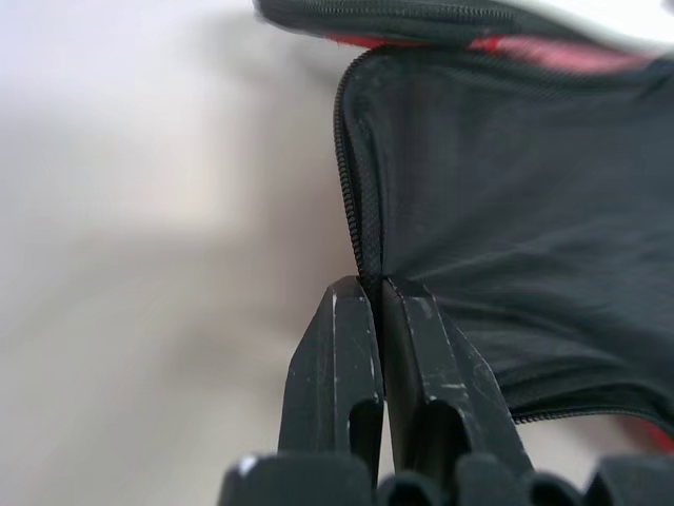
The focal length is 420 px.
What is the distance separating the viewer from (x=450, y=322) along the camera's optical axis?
0.074 meters

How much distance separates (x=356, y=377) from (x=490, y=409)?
0.020 m

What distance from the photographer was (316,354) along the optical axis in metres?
0.067

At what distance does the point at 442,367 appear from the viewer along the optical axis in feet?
0.210

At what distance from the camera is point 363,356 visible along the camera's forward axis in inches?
2.59

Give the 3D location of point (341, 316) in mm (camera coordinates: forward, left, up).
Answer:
(73, -1, -11)

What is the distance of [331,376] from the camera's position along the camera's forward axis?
62mm

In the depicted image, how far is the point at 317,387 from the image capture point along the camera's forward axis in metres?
0.062

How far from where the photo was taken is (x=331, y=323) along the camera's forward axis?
72 mm

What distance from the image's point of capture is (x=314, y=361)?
0.216 ft

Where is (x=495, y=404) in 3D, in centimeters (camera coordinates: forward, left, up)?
(6.2, -2.4, -2.2)

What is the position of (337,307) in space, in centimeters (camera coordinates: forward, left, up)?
(7.5, 0.0, -0.9)

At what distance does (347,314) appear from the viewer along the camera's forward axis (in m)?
0.073
